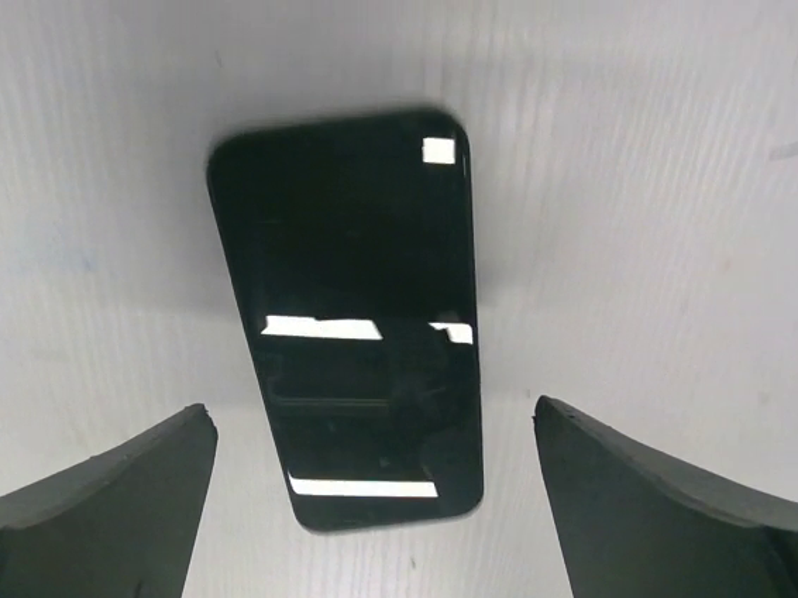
### I'm wondering whether the black phone at pixel <344, 215> is less wide than 3.1 cm. Answer in JSON.
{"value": false}

### Let me know the depth of the black phone at pixel <344, 215>. (in centimeters) Answer in JSON.
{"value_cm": 15.4}

